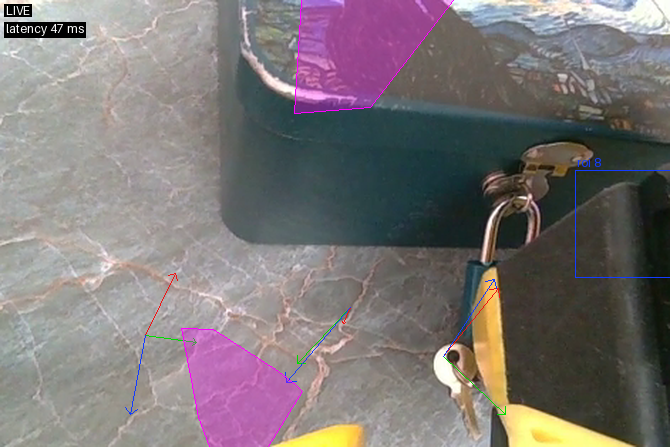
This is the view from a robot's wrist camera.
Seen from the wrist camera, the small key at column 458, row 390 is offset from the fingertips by 1.0 cm to the right.
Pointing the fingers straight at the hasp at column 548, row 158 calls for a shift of 3.4 cm to the right and 2.1 cm up.
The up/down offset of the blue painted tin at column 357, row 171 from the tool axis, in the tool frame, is 2.1 cm up.
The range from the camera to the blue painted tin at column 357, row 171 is 15.0 cm.
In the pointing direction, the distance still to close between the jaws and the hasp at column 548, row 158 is 8.3 cm.
